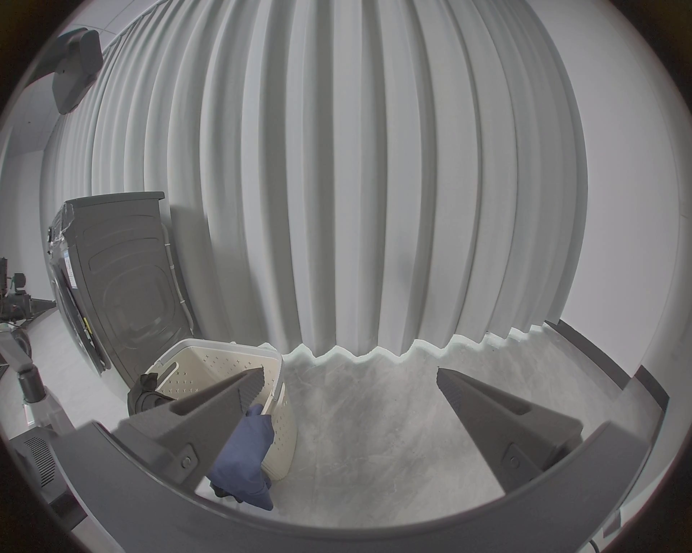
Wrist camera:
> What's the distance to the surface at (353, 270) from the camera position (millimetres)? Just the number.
743
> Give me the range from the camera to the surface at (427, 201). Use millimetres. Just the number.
660
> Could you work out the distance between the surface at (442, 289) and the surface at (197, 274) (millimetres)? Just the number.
1147
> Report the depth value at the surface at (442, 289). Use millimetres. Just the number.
801
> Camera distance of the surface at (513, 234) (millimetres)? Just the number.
707
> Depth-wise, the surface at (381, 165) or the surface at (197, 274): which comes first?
surface at (381, 165)
